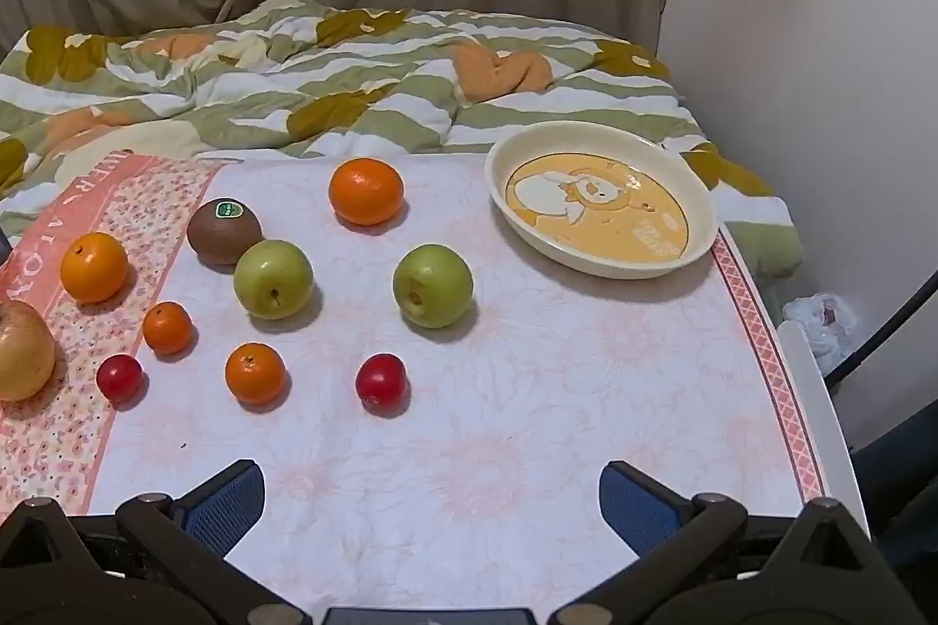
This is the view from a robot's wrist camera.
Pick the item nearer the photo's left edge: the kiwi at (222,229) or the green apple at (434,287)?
The kiwi
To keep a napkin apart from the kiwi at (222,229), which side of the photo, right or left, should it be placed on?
Right
